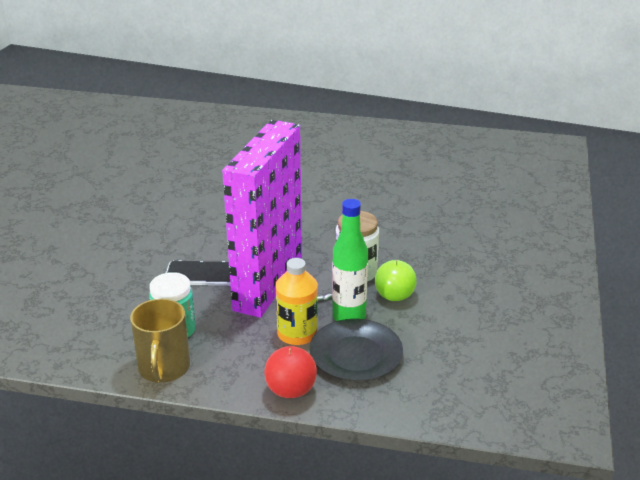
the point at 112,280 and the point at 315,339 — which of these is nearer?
the point at 315,339

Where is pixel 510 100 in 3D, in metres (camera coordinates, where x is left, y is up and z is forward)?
(-0.808, 0.591, 3.798)

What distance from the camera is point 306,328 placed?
151.1cm

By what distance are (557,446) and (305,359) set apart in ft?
1.310

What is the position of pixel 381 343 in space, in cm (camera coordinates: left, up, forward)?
(-10.4, -17.5, 151.9)

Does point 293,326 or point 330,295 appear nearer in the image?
point 293,326

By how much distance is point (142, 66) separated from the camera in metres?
4.270

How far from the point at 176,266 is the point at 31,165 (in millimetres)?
565

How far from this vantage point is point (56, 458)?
7.280 feet

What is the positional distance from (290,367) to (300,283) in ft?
0.519

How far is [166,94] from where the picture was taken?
4.005 metres

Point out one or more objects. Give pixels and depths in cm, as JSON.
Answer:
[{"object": "plate", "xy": [356, 349], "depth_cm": 151.0}, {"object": "box", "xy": [263, 215], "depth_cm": 149.8}]

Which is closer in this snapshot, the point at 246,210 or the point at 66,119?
the point at 246,210

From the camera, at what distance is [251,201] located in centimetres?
145.6

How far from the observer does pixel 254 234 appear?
1.490 m

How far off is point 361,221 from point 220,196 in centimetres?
42.5

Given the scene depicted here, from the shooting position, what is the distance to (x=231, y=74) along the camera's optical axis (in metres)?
4.183

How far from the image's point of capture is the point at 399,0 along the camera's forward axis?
3726 millimetres
